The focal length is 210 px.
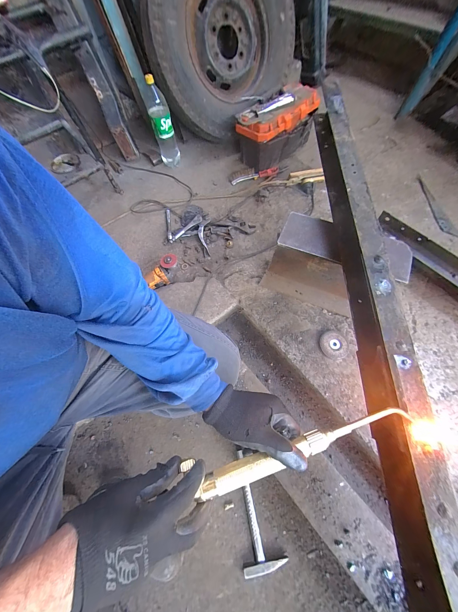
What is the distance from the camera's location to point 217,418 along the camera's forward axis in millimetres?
302

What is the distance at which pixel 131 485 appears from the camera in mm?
255

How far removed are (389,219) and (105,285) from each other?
0.986m

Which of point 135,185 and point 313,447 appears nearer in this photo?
point 313,447

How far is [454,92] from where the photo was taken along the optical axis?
1082mm

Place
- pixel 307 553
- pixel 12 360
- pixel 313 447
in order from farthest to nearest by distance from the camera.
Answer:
1. pixel 307 553
2. pixel 313 447
3. pixel 12 360

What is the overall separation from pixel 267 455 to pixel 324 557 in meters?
0.606

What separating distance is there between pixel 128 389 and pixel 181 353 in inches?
5.74

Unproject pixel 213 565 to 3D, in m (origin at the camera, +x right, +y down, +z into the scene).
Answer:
(-0.042, 0.713, 0.587)

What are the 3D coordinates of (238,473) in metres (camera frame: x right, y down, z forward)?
(0.012, 0.219, 0.278)

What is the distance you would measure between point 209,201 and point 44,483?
3.412 ft

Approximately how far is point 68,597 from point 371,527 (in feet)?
1.998

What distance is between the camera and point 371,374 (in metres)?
0.396

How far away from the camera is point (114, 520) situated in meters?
0.217

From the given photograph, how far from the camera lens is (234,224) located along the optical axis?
3.054 feet

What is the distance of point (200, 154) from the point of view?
3.773 feet

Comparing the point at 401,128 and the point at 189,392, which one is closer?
the point at 189,392

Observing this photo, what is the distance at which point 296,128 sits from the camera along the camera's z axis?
1005mm

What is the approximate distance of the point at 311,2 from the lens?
4.009 ft

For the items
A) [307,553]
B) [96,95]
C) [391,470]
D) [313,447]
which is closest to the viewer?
[313,447]

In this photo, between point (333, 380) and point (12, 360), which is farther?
point (333, 380)

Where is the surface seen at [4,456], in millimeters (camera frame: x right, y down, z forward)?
(-262, 175, 249)

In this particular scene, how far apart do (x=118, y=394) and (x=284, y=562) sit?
2.159ft
